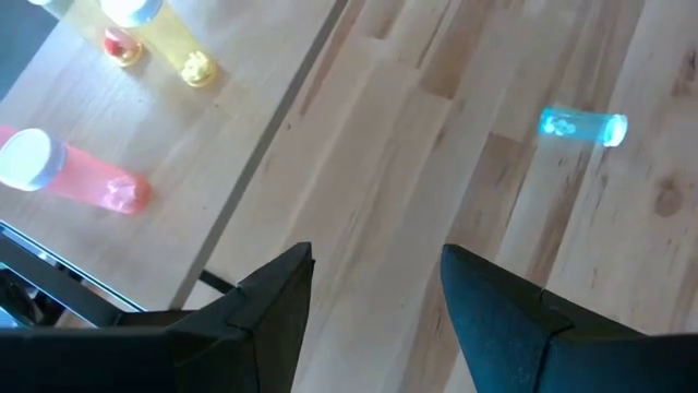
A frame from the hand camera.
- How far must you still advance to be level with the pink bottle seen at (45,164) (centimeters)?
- 4.5 centimeters
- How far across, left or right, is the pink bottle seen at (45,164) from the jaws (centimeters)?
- 13.8 centimeters to the left
